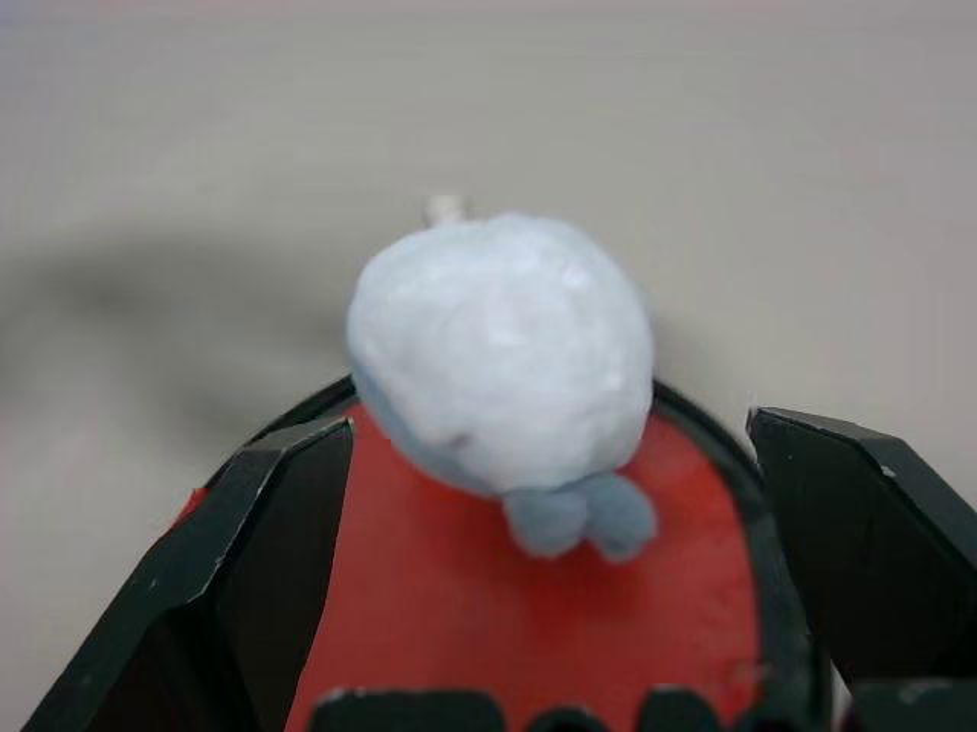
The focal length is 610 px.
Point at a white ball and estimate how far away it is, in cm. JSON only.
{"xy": [499, 331], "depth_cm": 13.0}
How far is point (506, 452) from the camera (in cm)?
13.1
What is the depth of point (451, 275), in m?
0.139
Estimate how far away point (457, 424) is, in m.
0.131
